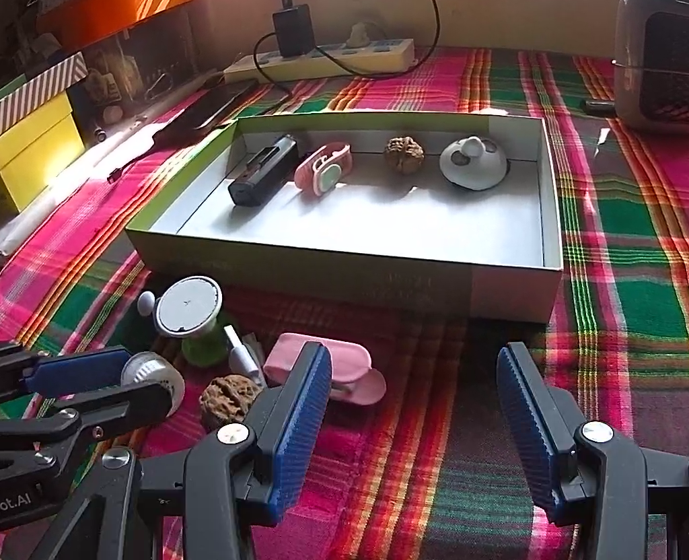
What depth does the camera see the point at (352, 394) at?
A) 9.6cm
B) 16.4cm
B
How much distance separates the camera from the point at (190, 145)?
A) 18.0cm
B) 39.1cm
B
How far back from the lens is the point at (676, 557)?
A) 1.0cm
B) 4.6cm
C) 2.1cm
B
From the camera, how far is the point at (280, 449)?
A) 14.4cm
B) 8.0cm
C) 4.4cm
B
